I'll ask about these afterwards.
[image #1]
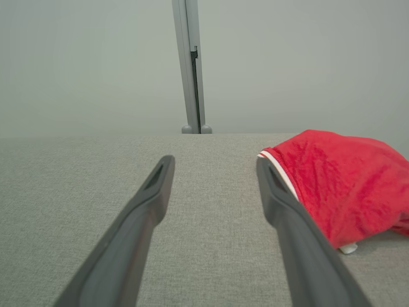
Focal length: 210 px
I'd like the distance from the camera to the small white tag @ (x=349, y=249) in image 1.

Approximately 20.8 centimeters

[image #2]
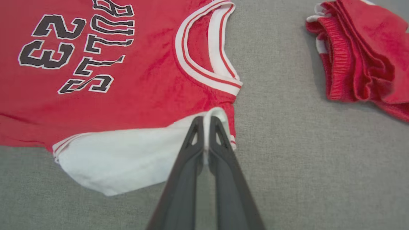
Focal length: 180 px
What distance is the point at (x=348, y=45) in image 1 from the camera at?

Approximately 54.9 centimeters

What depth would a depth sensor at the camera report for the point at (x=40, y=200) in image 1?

Approximately 30.3 centimeters

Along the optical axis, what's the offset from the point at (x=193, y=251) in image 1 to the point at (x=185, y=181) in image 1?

Approximately 9.4 centimeters

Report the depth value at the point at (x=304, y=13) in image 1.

Approximately 52.8 centimeters

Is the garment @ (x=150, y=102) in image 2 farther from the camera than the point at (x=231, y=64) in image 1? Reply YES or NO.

NO

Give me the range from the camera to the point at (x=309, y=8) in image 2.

Approximately 26.4 centimeters

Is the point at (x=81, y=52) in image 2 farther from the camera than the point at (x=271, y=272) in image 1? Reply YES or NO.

YES

